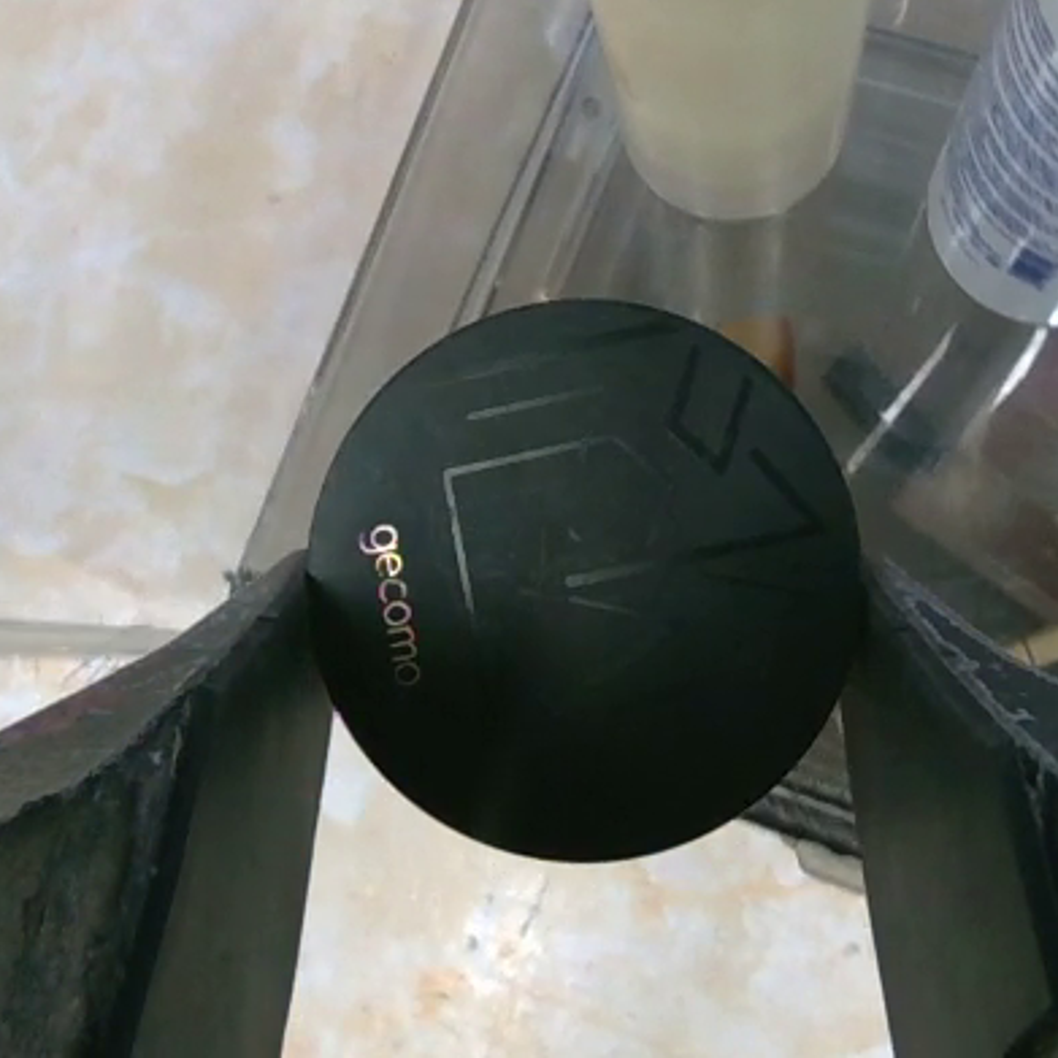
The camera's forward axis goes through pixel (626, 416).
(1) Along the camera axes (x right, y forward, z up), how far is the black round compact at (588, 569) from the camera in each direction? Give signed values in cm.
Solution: (-0.4, 13.0, -1.7)
